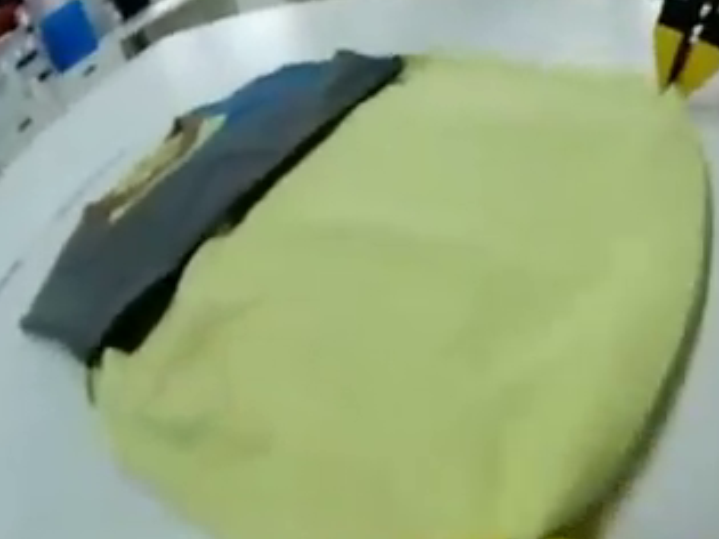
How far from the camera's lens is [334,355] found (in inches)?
7.20

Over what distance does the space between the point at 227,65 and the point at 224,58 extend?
46 millimetres

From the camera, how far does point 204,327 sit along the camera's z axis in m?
0.217

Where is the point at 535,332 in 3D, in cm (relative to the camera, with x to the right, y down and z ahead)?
(6.2, 2.2, 16.2)

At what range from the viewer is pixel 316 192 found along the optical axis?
0.879 ft

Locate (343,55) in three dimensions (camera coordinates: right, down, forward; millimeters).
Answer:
(-26, -187, 404)

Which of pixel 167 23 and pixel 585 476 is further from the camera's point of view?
pixel 167 23

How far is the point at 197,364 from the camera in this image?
20.2 centimetres

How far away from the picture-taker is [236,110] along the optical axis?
40.8 centimetres

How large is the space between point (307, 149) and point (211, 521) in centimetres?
22.7

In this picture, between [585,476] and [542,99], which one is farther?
[542,99]

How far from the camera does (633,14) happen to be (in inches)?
15.74

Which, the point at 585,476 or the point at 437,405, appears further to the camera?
the point at 437,405

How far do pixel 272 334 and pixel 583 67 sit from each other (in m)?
0.286

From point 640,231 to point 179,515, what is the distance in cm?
21.7

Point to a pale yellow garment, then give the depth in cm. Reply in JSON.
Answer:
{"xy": [434, 302], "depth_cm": 18.6}

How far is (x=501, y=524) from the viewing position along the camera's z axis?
116 mm

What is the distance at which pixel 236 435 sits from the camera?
0.554 ft
